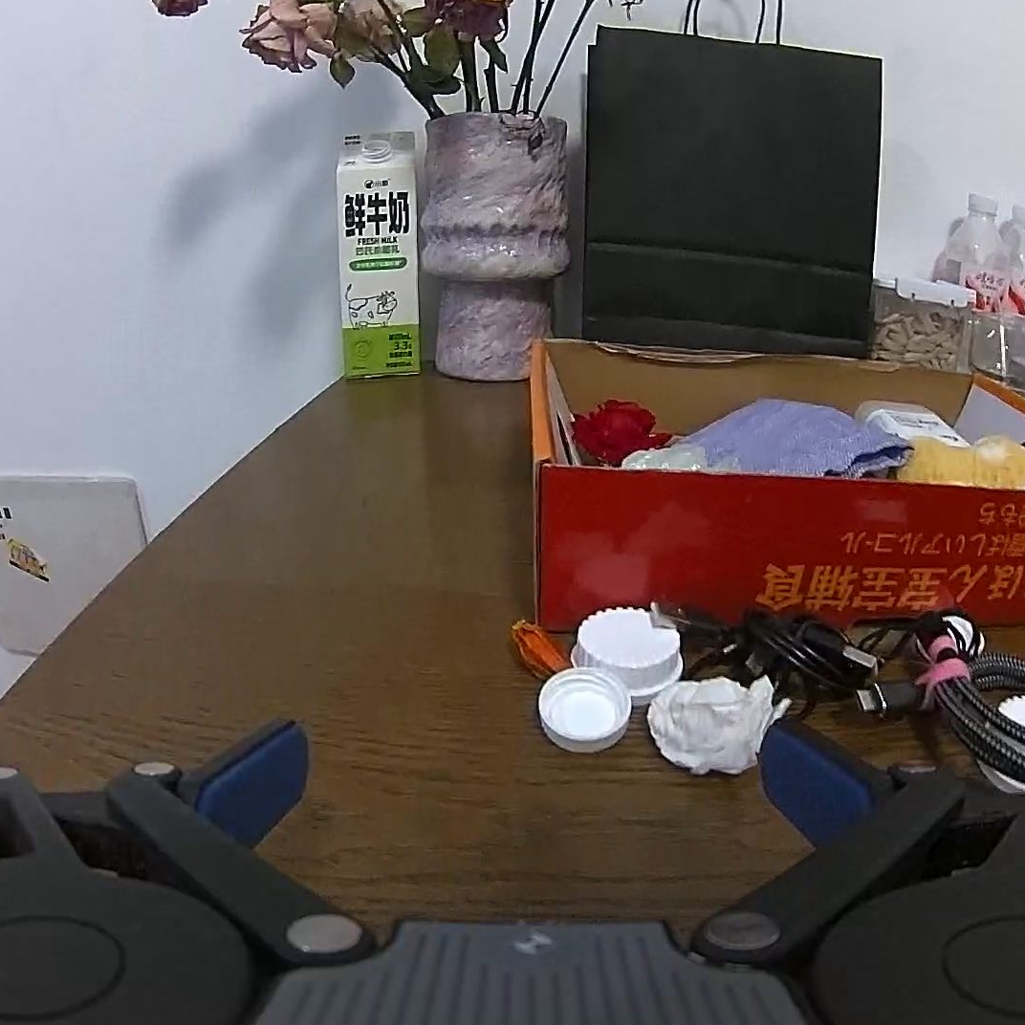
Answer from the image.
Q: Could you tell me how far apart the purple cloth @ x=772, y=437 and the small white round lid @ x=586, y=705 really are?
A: 9.0 in.
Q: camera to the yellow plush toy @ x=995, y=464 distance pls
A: 12.8 in.
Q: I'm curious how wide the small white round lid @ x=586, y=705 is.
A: 1.2 in.
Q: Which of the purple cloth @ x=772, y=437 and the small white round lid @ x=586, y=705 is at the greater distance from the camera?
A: The purple cloth.
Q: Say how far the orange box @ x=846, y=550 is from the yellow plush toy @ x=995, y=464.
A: 5.9 in.
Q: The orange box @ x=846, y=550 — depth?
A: 10.2 in.
